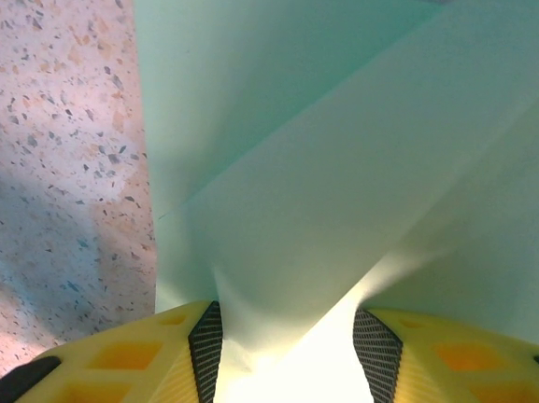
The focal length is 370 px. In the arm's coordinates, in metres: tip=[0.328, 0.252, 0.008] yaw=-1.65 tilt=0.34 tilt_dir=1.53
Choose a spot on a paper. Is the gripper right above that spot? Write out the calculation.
Paper: at (432, 164)
Going straight down, the gripper lands at: (296, 313)
Gap right in the picture: about 0.026 m
Gap up in the picture: about 0.046 m
Picture right, in the arm's axes = (cos(yaw), sin(yaw)) = (cos(-1.65), sin(-1.65)) = (-0.079, -0.997)
Picture up, in the arm's axes = (-sin(yaw), cos(yaw)) = (0.997, -0.079)
Move = gap right * picture right + gap up * picture up = 0.026 * (-0.079, -0.997) + 0.046 * (0.997, -0.079) = (0.044, -0.030) m
New position = tip + move = (0.328, 0.252) + (0.044, -0.030) = (0.372, 0.222) m
Length of the move = sqrt(0.044^2 + (-0.030)^2) = 0.053 m
Lined up (within 0.02 m)? 0.053 >= 0.02, so no
